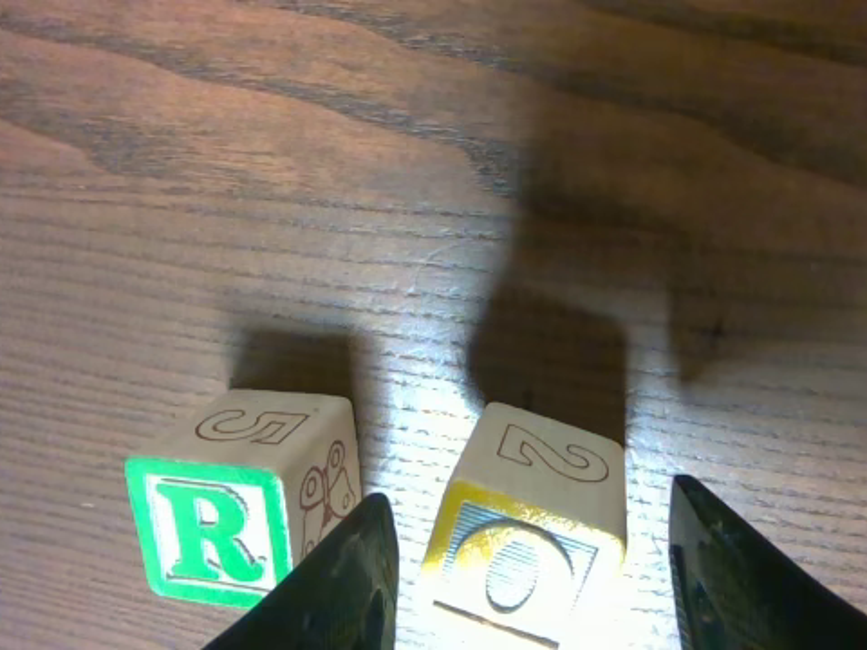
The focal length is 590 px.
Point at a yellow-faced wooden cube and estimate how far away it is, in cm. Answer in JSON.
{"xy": [528, 540], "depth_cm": 9.3}
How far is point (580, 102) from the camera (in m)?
0.10
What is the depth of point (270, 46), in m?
0.11
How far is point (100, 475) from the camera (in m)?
0.14
